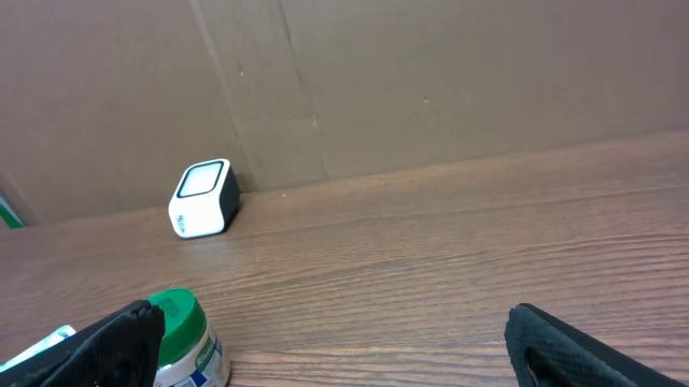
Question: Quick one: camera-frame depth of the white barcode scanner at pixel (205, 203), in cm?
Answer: 55.0 cm

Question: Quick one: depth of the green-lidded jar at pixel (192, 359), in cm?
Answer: 26.4 cm

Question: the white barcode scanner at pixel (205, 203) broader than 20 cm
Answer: no

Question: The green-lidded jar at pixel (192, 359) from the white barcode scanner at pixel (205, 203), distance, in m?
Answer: 0.322 m

